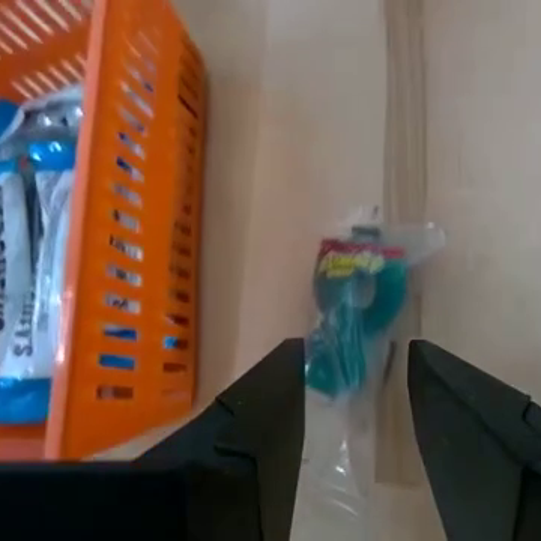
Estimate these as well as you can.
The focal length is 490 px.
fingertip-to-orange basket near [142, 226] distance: 7 centimeters
